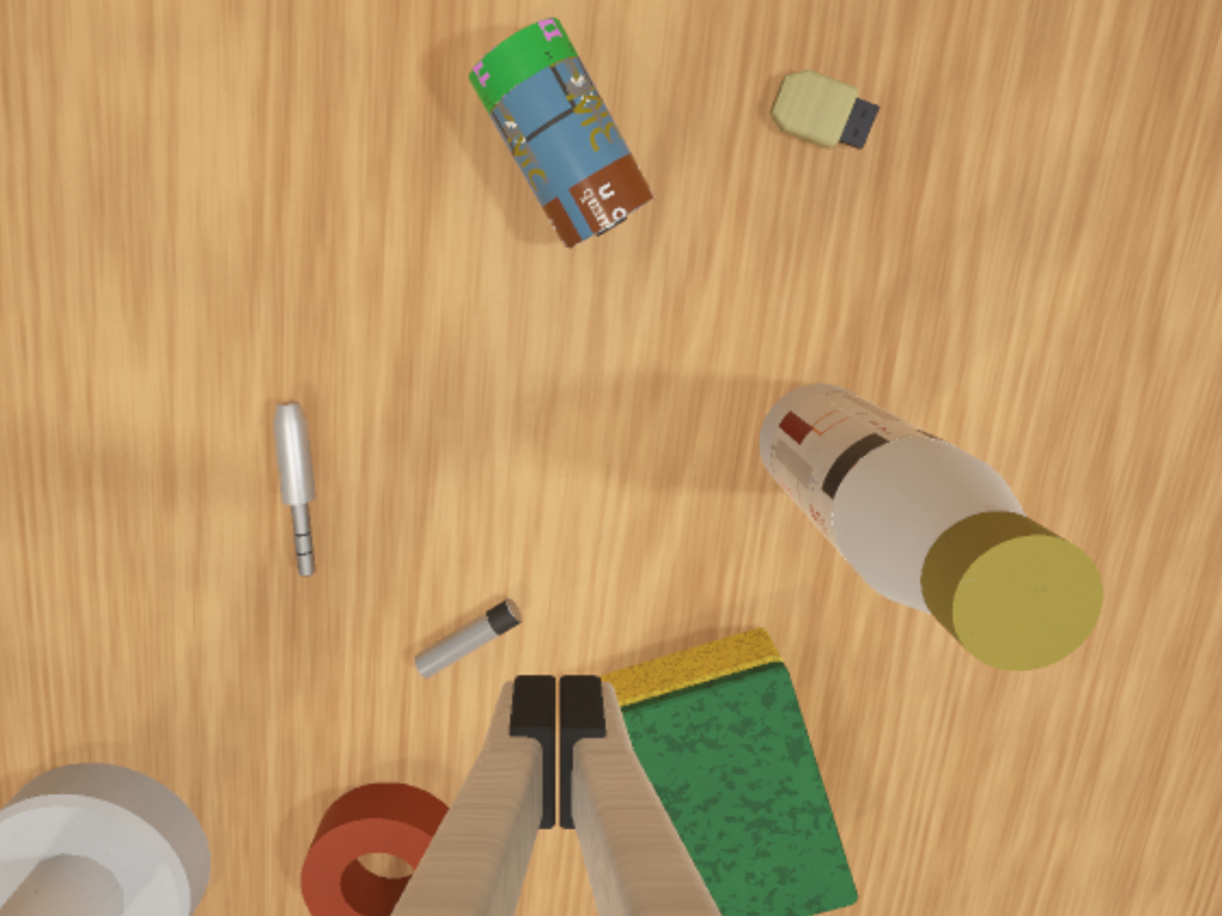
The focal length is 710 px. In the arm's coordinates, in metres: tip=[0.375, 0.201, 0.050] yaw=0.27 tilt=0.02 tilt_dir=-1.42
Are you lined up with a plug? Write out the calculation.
Plug: at (296, 476)
Where the gripper would land: (559, 485)
Gap right in the image ≈ -0.095 m
Gap up in the image ≈ 0.006 m
Image right, in the arm's axes = (cos(yaw), sin(yaw)) = (cos(0.27), sin(0.27)) = (0.964, 0.267)
Image up, in the arm's axes = (-sin(yaw), cos(yaw)) = (-0.267, 0.964)
Move = gap right · image right + gap up · image up = -0.095 · (0.964, 0.267) + 0.006 · (-0.267, 0.964) = (-0.093, -0.020) m
Target = tip + move = (0.375, 0.201) + (-0.093, -0.020) = (0.282, 0.181) m
Distance to move = √((-0.093)² + (-0.020)²) = 0.095 m
Lined up (within 0.02 m)? 0.095 ≥ 0.02, so no
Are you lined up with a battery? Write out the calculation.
Battery: at (467, 639)
Where the gripper would land: (559, 485)
Gap right in the image ≈ -0.035 m
Gap up in the image ≈ -0.058 m
Image right, in the arm's axes = (cos(yaw), sin(yaw)) = (cos(0.27), sin(0.27)) = (0.964, 0.267)
Image up, in the arm's axes = (-sin(yaw), cos(yaw)) = (-0.267, 0.964)
Move = gap right · image right + gap up · image up = -0.035 · (0.964, 0.267) + (-0.058) · (-0.267, 0.964) = (-0.018, -0.065) m
Target = tip + move = (0.375, 0.201) + (-0.018, -0.065) = (0.357, 0.136) m
Distance to move = √((-0.018)² + (-0.065)²) = 0.067 m
Lined up (within 0.02 m)? 0.067 ≥ 0.02, so no
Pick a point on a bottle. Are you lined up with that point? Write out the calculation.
Bottle: at (932, 528)
Where the gripper would land: (559, 485)
Gap right in the image ≈ 0.083 m
Gap up in the image ≈ 0.028 m (measured parallel to the ground, though from here the point appears below the landing spot)
Image right, in the arm's axes = (cos(yaw), sin(yaw)) = (cos(0.27), sin(0.27)) = (0.964, 0.267)
Image up, in the arm's axes = (-sin(yaw), cos(yaw)) = (-0.267, 0.964)
Move = gap right · image right + gap up · image up = 0.083 · (0.964, 0.267) + 0.028 · (-0.267, 0.964) = (0.073, 0.049) m
Target = tip + move = (0.375, 0.201) + (0.073, 0.049) = (0.448, 0.250) m
Distance to move = √(0.073² + 0.049²) = 0.088 m
Lined up (within 0.02 m)? 0.088 ≥ 0.02, so no
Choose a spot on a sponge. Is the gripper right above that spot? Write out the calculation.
Sponge: at (739, 778)
Where the gripper would land: (559, 485)
Gap right in the image ≈ 0.066 m
Gap up in the image ≈ -0.101 m
Image right, in the arm's axes = (cos(yaw), sin(yaw)) = (cos(0.27), sin(0.27)) = (0.964, 0.267)
Image up, in the arm's axes = (-sin(yaw), cos(yaw)) = (-0.267, 0.964)
Move = gap right · image right + gap up · image up = 0.066 · (0.964, 0.267) + (-0.101) · (-0.267, 0.964) = (0.091, -0.080) m
Target = tip + move = (0.375, 0.201) + (0.091, -0.080) = (0.466, 0.121) m
Distance to move = √(0.091² + (-0.080)²) = 0.121 m
Lined up (within 0.02 m)? 0.121 ≥ 0.02, so no
